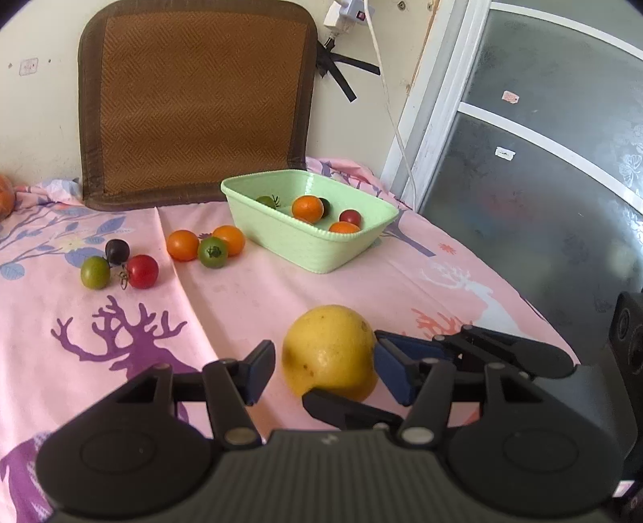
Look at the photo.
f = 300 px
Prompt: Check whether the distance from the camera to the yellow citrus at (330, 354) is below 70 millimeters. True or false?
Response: false

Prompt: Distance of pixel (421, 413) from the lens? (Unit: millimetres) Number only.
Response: 67

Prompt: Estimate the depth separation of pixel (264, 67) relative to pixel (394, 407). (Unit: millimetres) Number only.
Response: 192

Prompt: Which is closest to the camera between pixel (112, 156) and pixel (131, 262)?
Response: pixel (131, 262)

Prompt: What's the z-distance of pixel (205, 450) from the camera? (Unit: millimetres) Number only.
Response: 52

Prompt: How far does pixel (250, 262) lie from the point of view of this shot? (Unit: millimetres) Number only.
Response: 284

